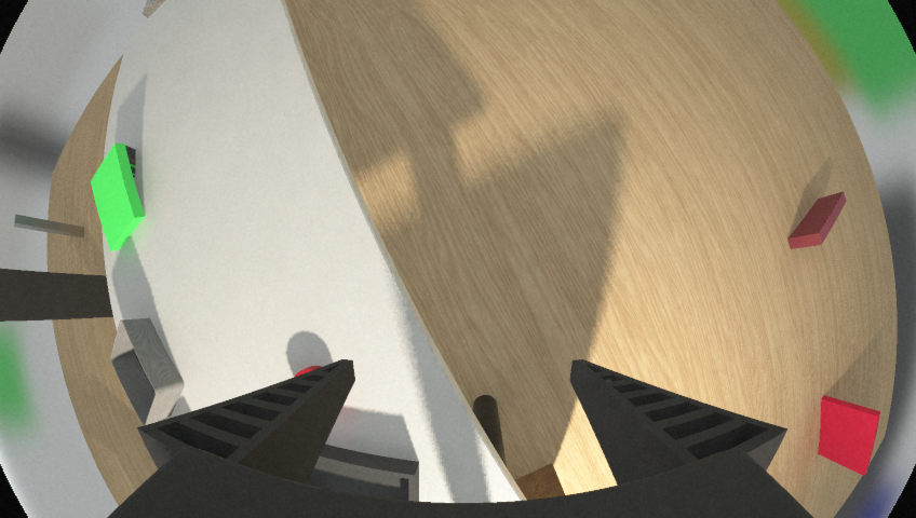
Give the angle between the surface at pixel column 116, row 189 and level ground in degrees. 18°
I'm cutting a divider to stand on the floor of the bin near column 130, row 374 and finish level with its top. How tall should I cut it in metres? 0.066 metres
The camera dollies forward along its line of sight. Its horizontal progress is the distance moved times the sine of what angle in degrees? 5°
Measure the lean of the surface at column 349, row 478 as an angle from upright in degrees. 90°
